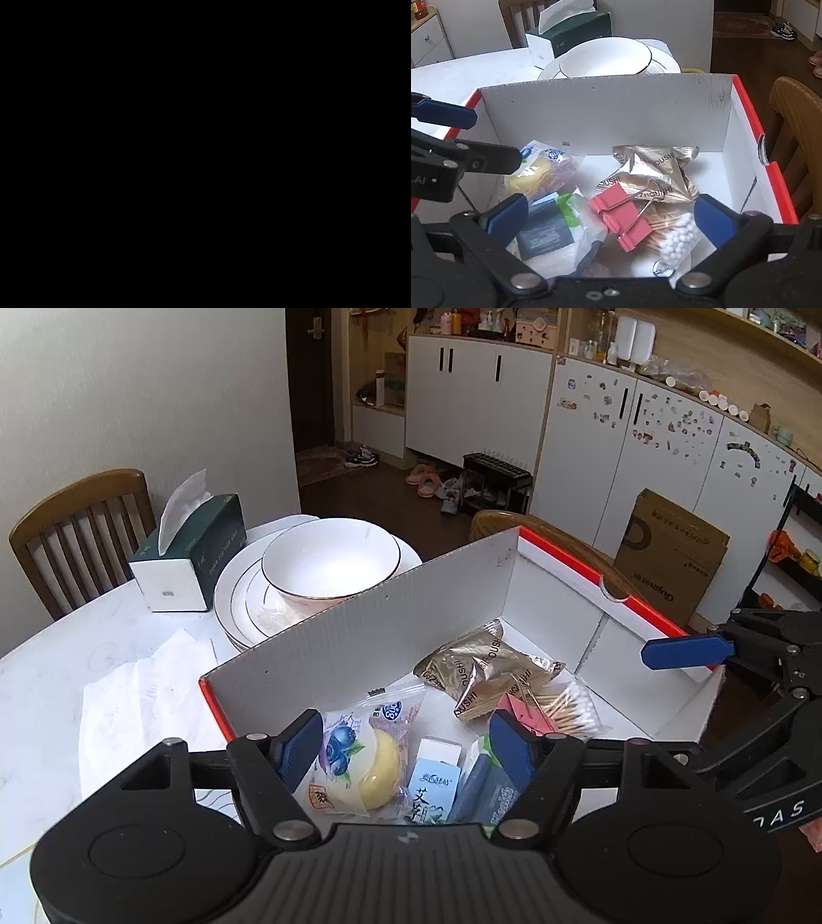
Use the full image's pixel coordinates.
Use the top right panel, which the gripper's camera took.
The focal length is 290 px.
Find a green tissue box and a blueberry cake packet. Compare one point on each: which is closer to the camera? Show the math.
Green tissue box: pixel (572, 34), depth ≈ 48.9 cm
Blueberry cake packet: pixel (541, 172), depth ≈ 27.2 cm
Depths: 27.2 < 48.9
Answer: blueberry cake packet
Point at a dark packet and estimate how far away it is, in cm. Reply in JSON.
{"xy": [545, 237], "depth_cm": 21.2}
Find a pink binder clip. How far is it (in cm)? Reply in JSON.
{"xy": [621, 220], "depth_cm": 21.9}
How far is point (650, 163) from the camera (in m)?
0.271
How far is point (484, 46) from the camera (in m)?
1.291
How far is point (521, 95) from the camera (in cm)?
29.9
